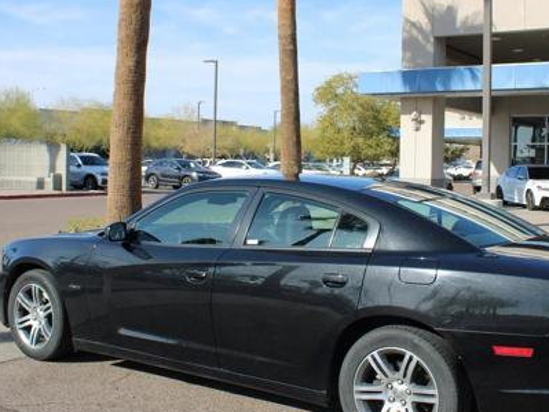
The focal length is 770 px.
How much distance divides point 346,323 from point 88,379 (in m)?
2.25

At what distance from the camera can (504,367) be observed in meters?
3.98

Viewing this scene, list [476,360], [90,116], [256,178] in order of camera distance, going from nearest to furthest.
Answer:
1. [476,360]
2. [256,178]
3. [90,116]

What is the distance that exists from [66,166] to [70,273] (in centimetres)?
2912

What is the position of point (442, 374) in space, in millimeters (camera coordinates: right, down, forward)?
(891, 889, 4096)

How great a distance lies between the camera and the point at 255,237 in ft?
16.2

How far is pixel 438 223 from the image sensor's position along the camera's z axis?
4502mm

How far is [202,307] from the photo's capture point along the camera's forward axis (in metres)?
4.98

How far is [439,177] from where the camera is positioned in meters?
24.6

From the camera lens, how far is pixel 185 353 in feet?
16.8

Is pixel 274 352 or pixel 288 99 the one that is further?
pixel 288 99

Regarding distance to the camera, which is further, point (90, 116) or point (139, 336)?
point (90, 116)

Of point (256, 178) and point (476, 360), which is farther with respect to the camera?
point (256, 178)

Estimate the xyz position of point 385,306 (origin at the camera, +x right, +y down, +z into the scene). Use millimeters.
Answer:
(613, 551, 4239)

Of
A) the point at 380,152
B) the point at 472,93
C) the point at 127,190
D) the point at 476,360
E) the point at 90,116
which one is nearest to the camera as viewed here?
the point at 476,360

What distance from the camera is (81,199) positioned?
2970cm

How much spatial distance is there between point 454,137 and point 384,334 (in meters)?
48.9

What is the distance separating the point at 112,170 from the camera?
10.3 meters

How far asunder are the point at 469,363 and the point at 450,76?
19.4 metres

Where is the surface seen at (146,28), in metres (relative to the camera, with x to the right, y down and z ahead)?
(-1.75, -2.43, 10.49)

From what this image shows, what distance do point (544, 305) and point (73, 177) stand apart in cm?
3377

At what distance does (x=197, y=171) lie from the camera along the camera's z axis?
129ft

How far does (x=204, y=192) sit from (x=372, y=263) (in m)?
1.51
